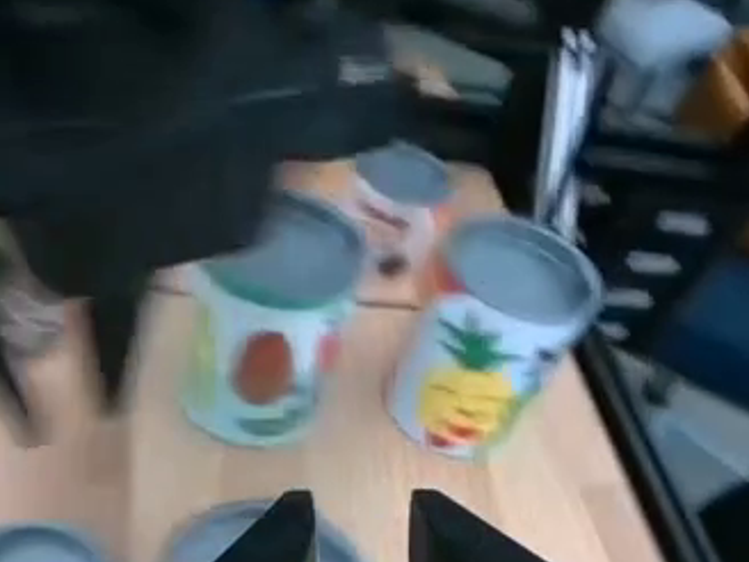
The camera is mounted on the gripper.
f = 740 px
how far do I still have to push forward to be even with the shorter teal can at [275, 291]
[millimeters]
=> 163 mm.
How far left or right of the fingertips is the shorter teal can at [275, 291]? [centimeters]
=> Left by 1.6 cm.
